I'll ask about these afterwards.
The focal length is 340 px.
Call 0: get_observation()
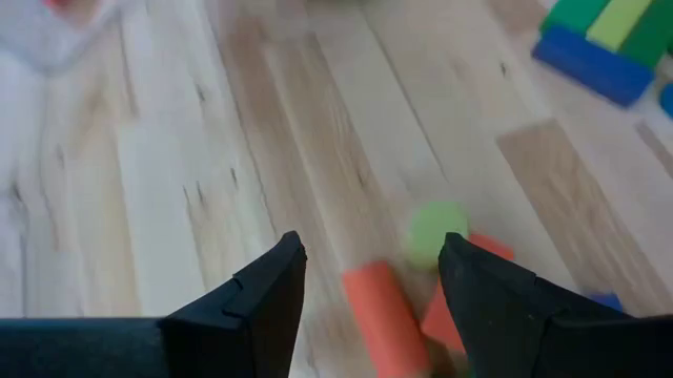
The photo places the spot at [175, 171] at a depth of 25.0cm.
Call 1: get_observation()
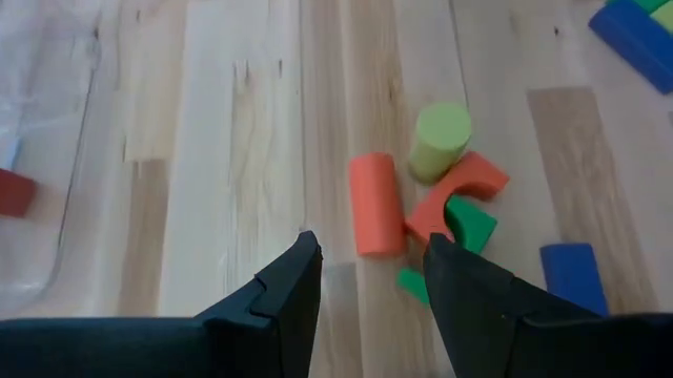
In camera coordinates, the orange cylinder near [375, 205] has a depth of 20.1cm.
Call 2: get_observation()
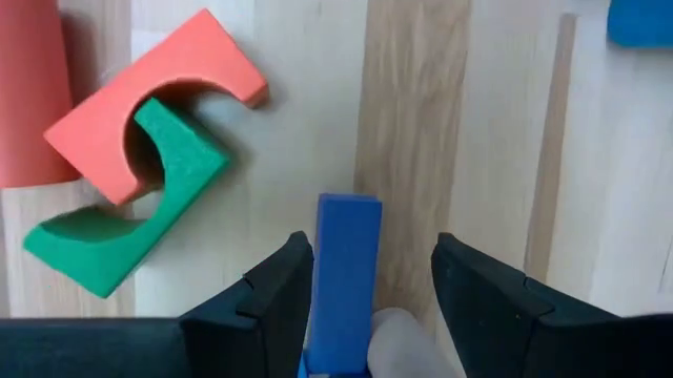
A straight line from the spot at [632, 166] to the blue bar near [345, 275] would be 15.9cm long.
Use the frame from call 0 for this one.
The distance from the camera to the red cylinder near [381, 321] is 18.0cm.
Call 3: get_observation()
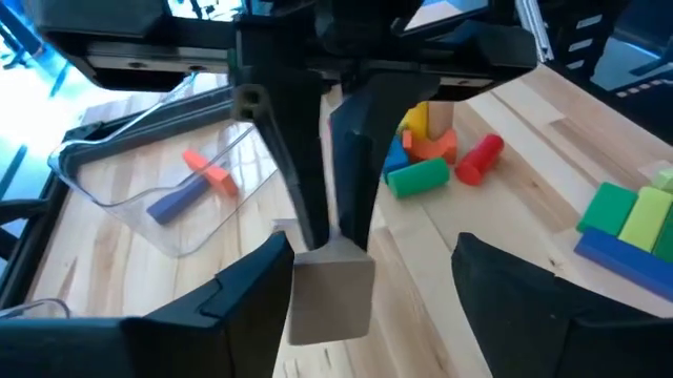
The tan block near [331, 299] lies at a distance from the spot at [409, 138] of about 31.2cm.
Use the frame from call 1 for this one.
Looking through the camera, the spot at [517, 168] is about 23.0cm away.
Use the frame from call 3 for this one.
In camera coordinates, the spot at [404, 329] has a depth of 28.7cm.
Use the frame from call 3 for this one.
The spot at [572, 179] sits 35.8cm from the camera.
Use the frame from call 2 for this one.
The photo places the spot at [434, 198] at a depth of 15.5cm.
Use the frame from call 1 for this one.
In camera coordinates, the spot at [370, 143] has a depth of 24.3cm.
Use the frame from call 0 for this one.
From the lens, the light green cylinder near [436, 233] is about 16.2cm away.
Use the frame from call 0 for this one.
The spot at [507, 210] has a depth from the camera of 22.0cm.
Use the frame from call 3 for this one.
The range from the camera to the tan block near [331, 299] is 11.5cm.
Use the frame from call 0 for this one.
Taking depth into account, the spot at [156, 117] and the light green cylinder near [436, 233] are 23.2cm apart.
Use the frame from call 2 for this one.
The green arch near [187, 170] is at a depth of 10.5cm.
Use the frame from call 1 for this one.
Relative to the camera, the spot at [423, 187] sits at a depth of 23.0cm.
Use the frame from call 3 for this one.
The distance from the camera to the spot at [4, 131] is 239.1cm.
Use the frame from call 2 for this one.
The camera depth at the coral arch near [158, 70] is 10.0cm.
